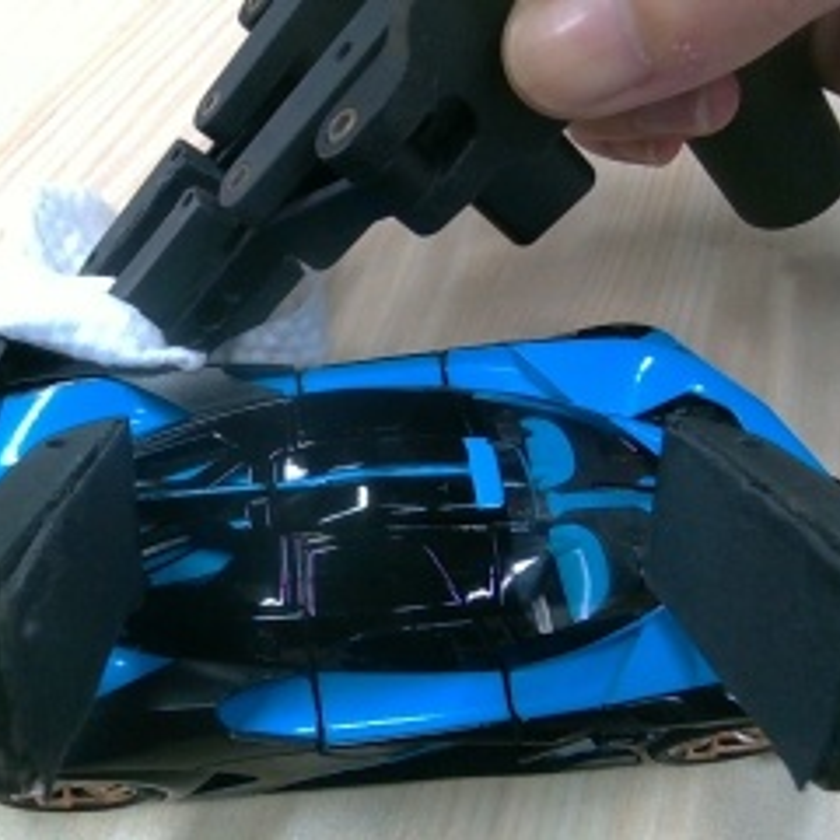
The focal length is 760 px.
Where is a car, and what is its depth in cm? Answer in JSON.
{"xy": [400, 621], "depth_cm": 10.0}
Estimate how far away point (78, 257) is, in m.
0.151
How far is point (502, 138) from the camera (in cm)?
9.9
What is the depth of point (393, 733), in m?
0.096
